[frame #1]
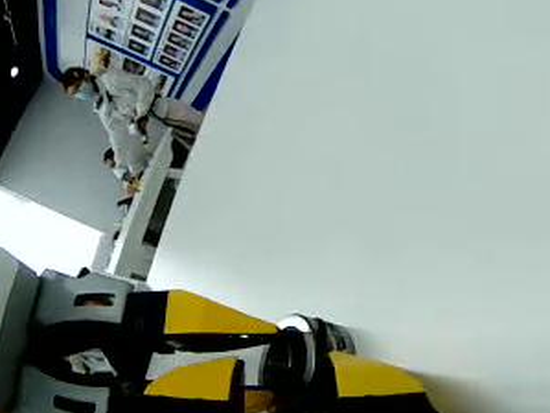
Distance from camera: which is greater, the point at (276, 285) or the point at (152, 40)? the point at (152, 40)
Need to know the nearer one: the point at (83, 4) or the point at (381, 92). the point at (381, 92)
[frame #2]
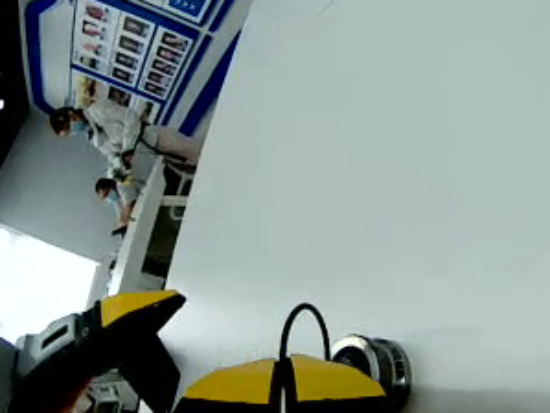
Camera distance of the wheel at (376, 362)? about 0.141 m
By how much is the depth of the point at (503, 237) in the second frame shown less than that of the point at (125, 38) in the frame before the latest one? 2.971 m
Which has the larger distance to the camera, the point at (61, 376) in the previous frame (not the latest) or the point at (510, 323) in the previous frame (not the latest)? the point at (61, 376) in the previous frame (not the latest)
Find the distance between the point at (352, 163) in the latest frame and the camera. about 0.248 m
